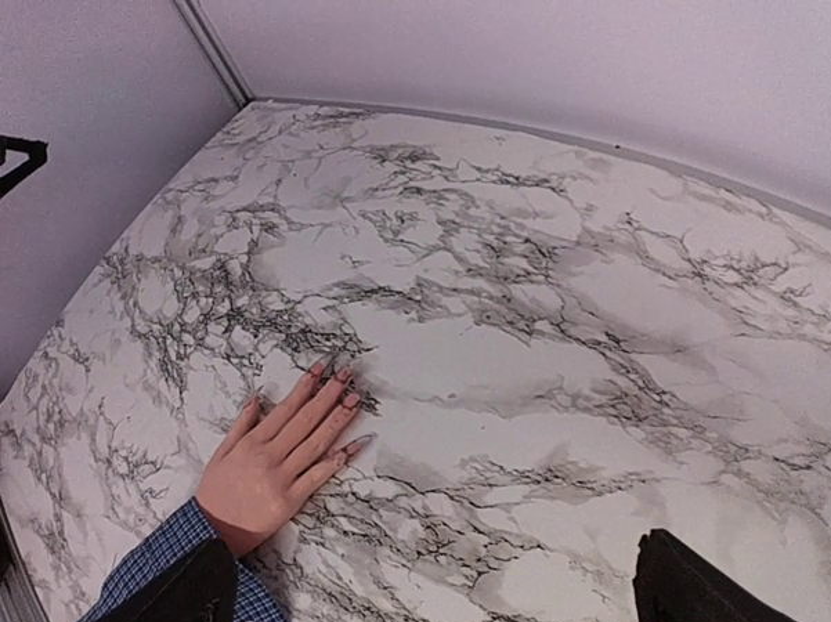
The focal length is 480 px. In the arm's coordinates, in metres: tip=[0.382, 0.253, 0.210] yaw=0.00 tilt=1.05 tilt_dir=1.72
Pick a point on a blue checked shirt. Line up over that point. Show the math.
Blue checked shirt: pixel (259, 621)
Where the gripper would land: (519, 588)
Error right in the image ~ -0.174 m
Error up in the image ~ -0.027 m
Image right, in the arm's axes = (cos(yaw), sin(yaw)) = (cos(0.00), sin(0.00)) = (1.000, 0.000)
Image up, in the arm's axes = (-sin(yaw), cos(yaw)) = (0.000, 1.000)
Move = error right * image right + error up * image up = -0.174 * (1.000, 0.000) + (-0.027) * (0.000, 1.000) = (-0.174, -0.027) m
Target = tip + move = (0.382, 0.253) + (-0.174, -0.027) = (0.208, 0.226) m
Distance to move = sqrt((-0.174)**2 + (-0.027)**2) = 0.176 m
Lined up to begin with (within 0.02 m)? 0.176 >= 0.02, so no
